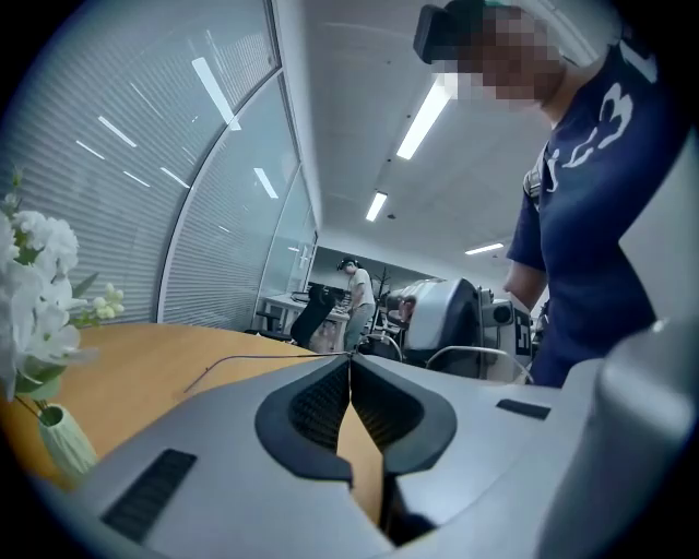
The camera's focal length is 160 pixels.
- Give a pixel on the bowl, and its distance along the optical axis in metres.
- This photo doesn't show any bowl.
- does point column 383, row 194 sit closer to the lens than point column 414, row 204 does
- yes
